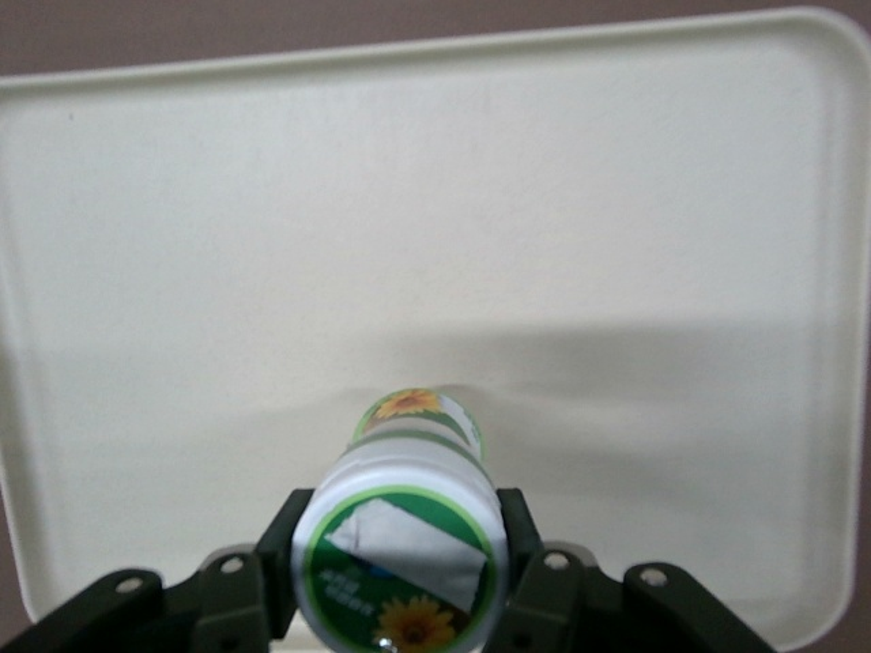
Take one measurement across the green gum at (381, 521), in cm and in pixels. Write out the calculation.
True span ≈ 4.7 cm
Edge pixels: (300, 521), (502, 521)
Span in the image = 502 - 300 = 202 px
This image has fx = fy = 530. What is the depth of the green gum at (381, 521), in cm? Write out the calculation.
Distance = focal length * true span / span in the image = 530 * 4.7 / 202 = 12.3 cm
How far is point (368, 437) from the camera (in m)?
0.145
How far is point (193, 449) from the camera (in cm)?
24.6
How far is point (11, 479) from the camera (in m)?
0.247
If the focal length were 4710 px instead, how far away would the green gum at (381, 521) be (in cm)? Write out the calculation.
Distance = focal length * true span / span in the image = 4710 * 4.7 / 202 = 109.6 cm
